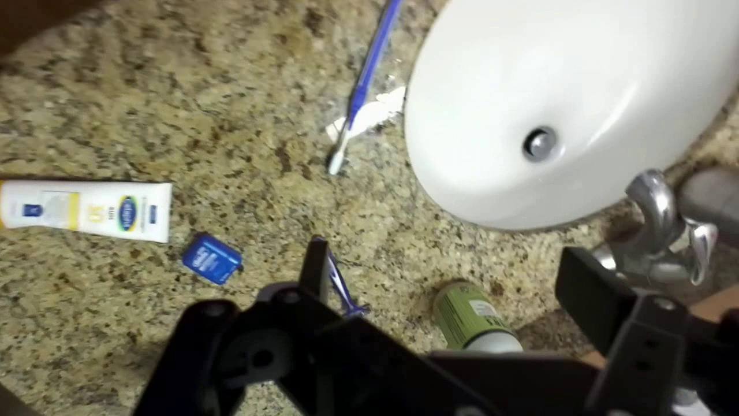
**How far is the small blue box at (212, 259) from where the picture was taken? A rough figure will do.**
roughly 18 in

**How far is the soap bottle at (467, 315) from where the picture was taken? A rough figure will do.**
roughly 19 in

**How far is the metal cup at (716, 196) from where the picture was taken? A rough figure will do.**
roughly 19 in

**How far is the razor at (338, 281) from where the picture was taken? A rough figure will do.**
roughly 20 in

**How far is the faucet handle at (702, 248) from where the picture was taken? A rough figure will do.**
roughly 16 in

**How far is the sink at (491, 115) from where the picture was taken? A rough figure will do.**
roughly 18 in

